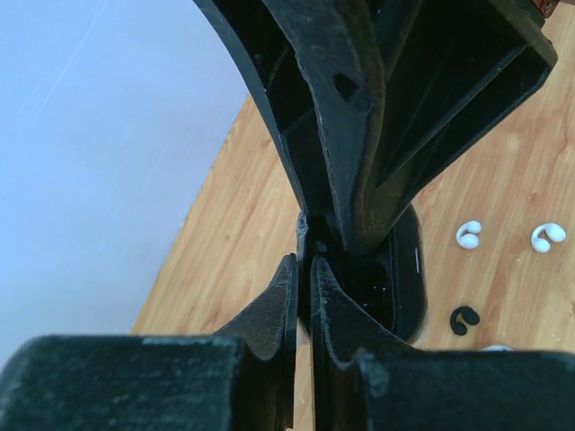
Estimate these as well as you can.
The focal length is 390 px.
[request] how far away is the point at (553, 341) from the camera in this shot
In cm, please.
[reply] about 30.4cm
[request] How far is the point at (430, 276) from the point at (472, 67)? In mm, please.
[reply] about 319mm
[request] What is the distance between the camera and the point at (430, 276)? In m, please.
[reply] about 0.377m
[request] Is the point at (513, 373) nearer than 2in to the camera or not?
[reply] yes
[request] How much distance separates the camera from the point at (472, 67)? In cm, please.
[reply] about 9.0cm
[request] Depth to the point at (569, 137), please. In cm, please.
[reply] about 35.8cm
